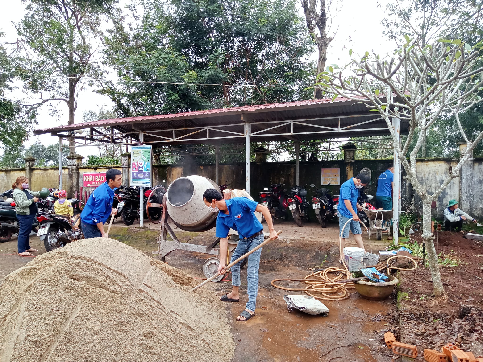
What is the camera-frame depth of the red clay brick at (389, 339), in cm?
265.6
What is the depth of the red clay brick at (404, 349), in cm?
240.4
